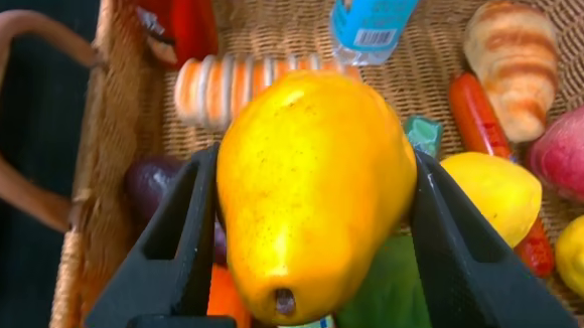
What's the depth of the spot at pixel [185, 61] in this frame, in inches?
The depth is 9.8 inches.
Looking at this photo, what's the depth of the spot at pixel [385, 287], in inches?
Somewhere near 6.6 inches.
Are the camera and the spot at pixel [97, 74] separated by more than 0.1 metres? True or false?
True
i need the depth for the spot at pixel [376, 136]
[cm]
Roughly 9.8 centimetres from the viewpoint.
